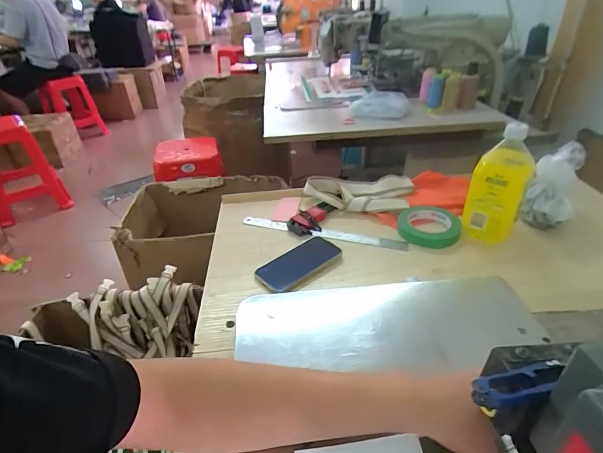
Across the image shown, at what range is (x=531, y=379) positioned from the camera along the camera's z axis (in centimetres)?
21.6

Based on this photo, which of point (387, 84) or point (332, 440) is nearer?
point (332, 440)

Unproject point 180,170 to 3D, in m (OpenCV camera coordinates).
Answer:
(-0.522, -0.242, 1.559)

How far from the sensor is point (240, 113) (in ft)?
6.59

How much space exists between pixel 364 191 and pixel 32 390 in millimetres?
670

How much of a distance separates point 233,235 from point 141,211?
0.93 metres

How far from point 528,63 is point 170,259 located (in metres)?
1.44

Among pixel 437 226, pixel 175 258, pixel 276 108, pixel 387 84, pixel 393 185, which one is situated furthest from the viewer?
pixel 387 84

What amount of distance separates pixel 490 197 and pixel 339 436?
44.2 centimetres

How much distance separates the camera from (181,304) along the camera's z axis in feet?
3.11

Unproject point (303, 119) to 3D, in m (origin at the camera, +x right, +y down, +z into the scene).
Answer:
(0.008, -0.400, 1.342)

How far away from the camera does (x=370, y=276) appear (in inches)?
23.27

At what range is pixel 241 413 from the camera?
33.4cm

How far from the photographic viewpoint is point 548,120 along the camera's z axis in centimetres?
133.5

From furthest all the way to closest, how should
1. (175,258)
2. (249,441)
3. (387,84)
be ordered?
(387,84), (175,258), (249,441)

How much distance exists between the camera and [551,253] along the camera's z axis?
619 millimetres

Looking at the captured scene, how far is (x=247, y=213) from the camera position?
0.77m

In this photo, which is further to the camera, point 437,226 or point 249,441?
point 437,226

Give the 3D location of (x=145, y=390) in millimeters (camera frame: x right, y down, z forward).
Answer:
(-140, 148, 325)

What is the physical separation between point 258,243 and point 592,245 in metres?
0.58

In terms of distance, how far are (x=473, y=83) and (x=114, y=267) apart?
1920mm

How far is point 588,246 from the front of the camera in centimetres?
61.7

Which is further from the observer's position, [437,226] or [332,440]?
[437,226]
